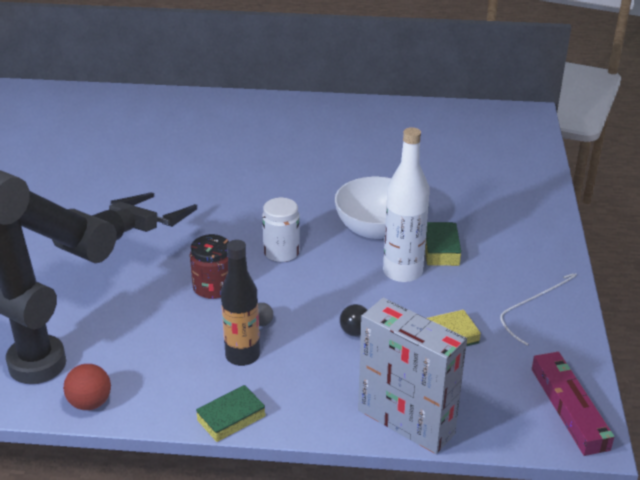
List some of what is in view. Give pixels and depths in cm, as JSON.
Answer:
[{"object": "ball", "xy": [265, 314], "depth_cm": 169.4}, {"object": "jar", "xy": [281, 229], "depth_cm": 182.0}]

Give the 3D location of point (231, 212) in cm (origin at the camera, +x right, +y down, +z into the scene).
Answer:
(-18.3, -5.7, 201.0)

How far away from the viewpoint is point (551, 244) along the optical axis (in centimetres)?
192.3

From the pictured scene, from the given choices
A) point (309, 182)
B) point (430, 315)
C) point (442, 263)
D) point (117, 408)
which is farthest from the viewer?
point (309, 182)

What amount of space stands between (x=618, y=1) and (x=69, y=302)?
1818 mm

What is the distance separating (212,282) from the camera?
1751mm

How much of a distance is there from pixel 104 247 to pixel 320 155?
71.3cm

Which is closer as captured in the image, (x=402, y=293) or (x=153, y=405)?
(x=153, y=405)

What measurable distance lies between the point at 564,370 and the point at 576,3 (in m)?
3.251

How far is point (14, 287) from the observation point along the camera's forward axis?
4.916ft

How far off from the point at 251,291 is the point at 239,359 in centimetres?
13.7

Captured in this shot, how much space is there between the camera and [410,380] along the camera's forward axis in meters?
1.436

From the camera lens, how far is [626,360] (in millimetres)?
2540

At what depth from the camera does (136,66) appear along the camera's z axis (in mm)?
2452

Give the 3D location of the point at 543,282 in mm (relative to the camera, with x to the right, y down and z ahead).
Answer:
(420, 80, 1825)

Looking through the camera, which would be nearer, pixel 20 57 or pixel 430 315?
pixel 430 315

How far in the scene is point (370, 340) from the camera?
1.451 m

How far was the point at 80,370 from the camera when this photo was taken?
59.90 inches
